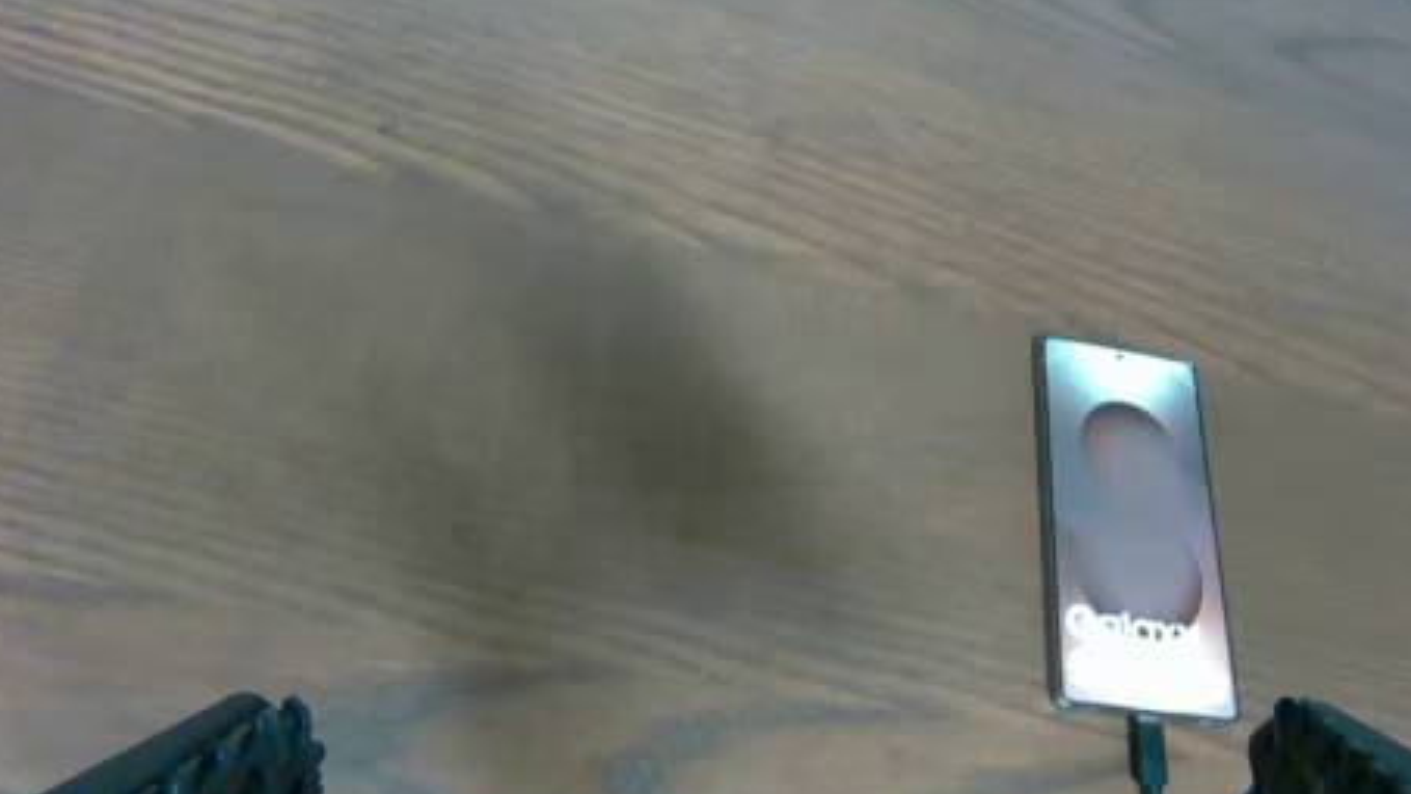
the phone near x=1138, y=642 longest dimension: 6.3 inches
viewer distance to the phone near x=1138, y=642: 15.6 inches
